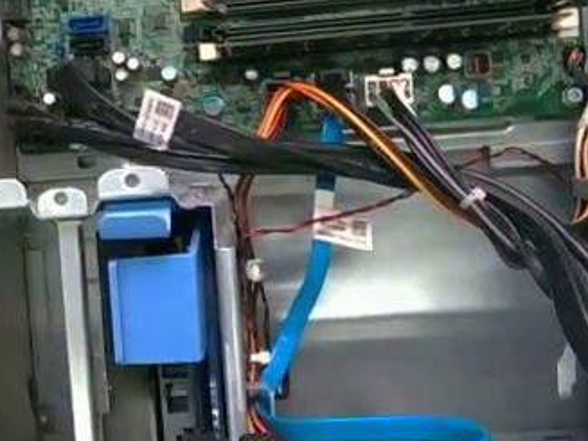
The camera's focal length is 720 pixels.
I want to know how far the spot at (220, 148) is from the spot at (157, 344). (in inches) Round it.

3

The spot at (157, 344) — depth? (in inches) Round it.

7

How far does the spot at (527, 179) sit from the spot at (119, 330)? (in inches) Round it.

8

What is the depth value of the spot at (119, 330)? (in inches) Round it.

7

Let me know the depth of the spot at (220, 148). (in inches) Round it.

9

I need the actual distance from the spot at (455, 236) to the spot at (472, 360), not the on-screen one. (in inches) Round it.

2

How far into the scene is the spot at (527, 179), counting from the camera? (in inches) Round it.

13

